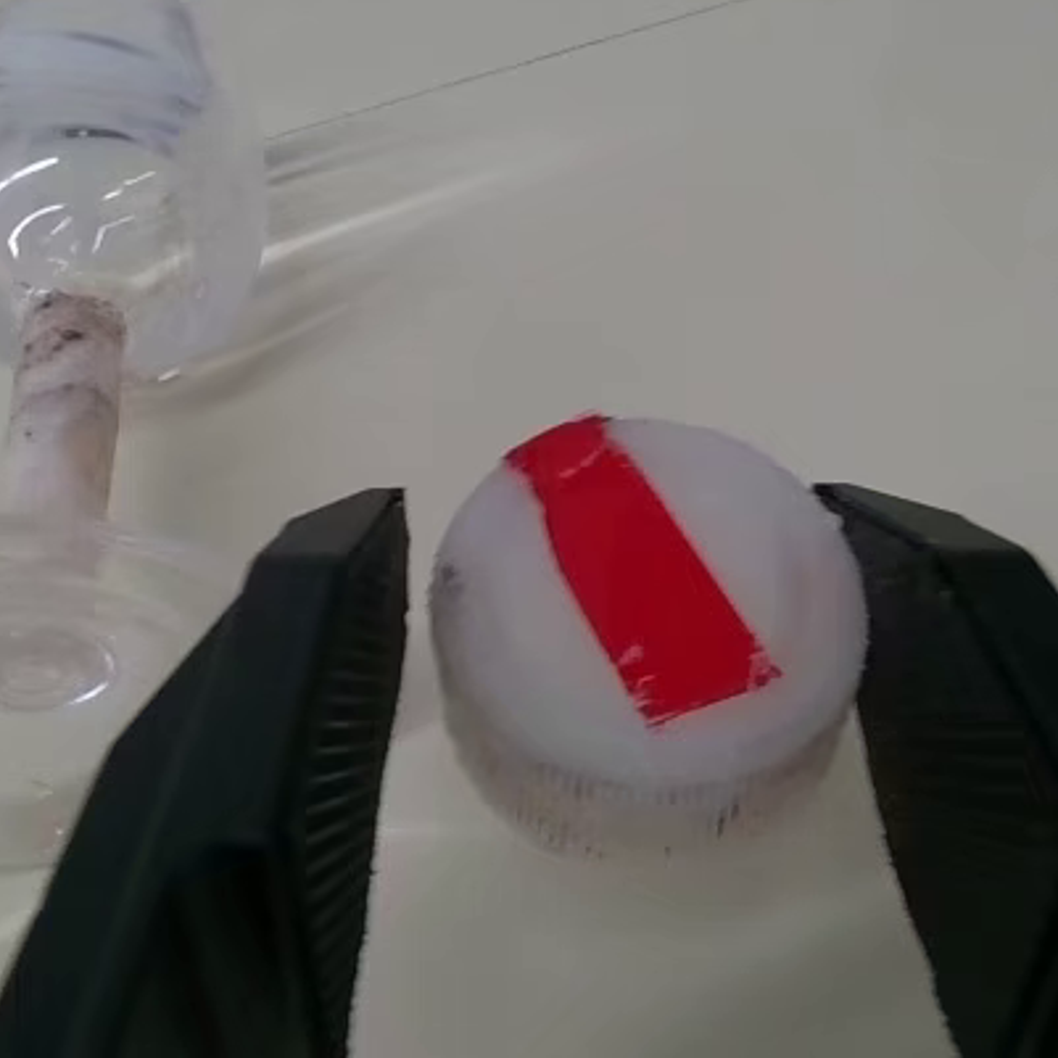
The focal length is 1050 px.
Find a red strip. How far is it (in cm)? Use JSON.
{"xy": [679, 642], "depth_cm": 8.1}
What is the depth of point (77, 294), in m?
0.19
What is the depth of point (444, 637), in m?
0.09
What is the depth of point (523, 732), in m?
0.08
